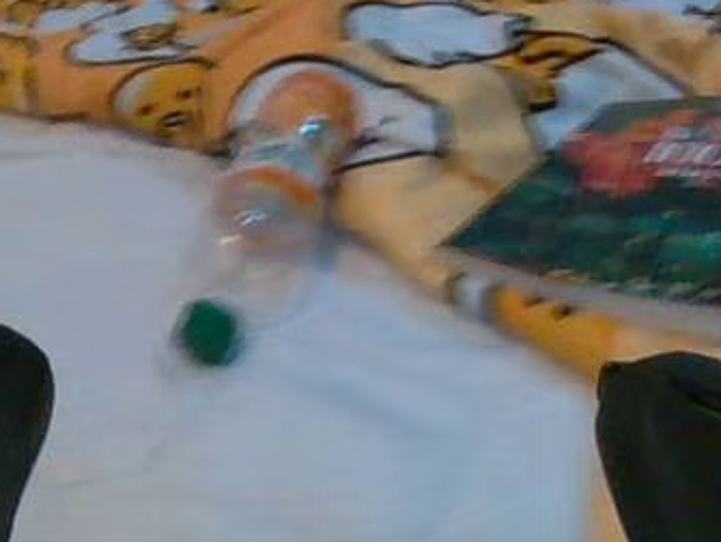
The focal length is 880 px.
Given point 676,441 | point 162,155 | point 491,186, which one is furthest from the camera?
point 162,155

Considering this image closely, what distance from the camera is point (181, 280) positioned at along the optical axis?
0.491 m

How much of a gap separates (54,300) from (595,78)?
1.179ft

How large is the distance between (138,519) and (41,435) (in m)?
0.276

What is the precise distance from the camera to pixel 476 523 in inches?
13.84

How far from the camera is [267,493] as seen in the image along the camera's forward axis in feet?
1.198

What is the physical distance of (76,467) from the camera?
0.376 m

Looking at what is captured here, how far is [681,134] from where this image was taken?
0.511m

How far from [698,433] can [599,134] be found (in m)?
0.473

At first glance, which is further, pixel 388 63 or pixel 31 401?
pixel 388 63

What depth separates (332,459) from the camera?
1.239 ft

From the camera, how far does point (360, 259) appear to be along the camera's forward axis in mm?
491

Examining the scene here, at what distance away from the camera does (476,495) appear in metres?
0.361

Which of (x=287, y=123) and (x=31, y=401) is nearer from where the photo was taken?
(x=31, y=401)

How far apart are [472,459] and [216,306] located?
13.9cm

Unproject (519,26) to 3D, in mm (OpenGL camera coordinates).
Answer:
(106, 166, -627)

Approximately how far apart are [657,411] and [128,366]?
0.369 metres

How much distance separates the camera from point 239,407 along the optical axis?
40.4 cm

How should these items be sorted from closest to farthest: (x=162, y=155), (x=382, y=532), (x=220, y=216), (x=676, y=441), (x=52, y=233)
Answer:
(x=676, y=441) < (x=382, y=532) < (x=220, y=216) < (x=52, y=233) < (x=162, y=155)

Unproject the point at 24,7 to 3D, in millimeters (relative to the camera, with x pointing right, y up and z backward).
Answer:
(-350, 275, -895)

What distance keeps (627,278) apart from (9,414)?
0.353 metres

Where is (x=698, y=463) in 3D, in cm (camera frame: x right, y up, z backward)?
(3.1, -1.8, -8.5)

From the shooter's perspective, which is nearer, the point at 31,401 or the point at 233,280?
the point at 31,401
